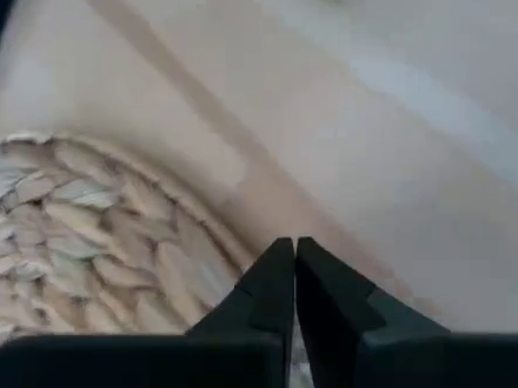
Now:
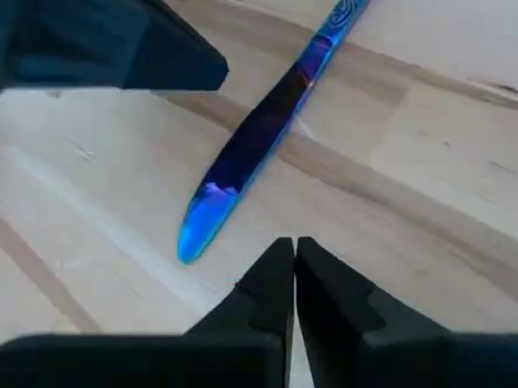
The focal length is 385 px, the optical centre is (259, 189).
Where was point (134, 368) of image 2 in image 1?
on the gripper
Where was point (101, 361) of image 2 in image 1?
on the gripper
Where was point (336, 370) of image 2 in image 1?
on the gripper
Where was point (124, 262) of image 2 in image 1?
out of view
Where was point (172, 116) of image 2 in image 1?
out of view
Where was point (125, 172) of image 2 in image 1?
out of view
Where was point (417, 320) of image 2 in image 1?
on the gripper
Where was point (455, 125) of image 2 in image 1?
out of view
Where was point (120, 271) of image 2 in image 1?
[229, 9]
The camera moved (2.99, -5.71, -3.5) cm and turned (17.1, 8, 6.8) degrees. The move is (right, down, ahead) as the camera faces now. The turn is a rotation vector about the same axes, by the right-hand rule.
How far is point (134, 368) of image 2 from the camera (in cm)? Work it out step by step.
Same point in image 1: it moves with the camera, so can't triangulate
Depth by eye ≈ 3.4 cm
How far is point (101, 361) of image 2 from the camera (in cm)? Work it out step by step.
Same point in image 1: it moves with the camera, so can't triangulate
Depth by eye ≈ 3.4 cm
